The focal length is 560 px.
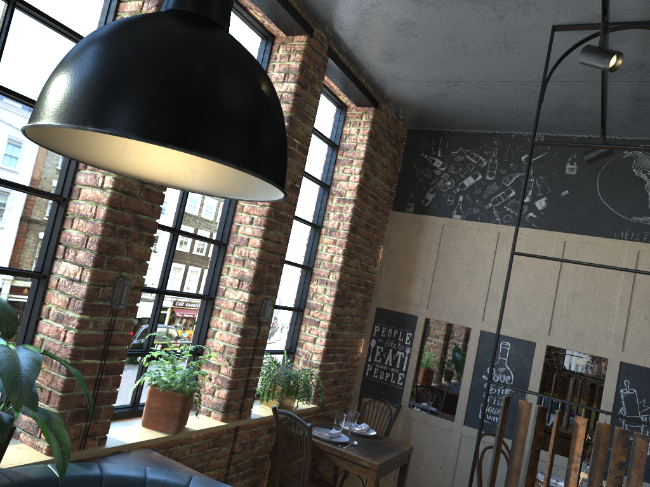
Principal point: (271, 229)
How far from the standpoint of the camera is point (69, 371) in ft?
7.40

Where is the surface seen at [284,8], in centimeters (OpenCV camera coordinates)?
(7, -126, 319)

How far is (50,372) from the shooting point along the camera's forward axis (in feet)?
7.57

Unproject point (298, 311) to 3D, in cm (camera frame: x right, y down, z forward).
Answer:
(21, 65, 440)

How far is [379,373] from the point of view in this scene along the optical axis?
192 inches

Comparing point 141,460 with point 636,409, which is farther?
point 636,409

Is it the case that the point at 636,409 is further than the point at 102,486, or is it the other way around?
the point at 636,409

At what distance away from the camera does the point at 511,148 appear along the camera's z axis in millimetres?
4690

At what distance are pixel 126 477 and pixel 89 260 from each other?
2.87ft

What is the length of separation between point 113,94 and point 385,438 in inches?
151

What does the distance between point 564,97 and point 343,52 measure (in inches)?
60.4

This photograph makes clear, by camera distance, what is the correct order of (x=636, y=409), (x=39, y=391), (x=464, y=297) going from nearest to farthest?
(x=39, y=391)
(x=636, y=409)
(x=464, y=297)

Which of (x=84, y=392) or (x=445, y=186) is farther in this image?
(x=445, y=186)

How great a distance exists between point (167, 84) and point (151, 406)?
2294 mm

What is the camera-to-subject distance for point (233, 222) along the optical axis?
348cm

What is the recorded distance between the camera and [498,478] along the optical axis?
4.27 metres

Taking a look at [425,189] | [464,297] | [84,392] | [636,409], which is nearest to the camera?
[84,392]

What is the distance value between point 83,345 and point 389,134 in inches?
132

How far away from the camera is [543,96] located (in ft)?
9.64

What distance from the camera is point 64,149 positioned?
4.04ft

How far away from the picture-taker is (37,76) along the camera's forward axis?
2.27 m

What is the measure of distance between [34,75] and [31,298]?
0.93 m

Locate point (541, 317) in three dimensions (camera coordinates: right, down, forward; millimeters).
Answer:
(2083, 683, 4324)
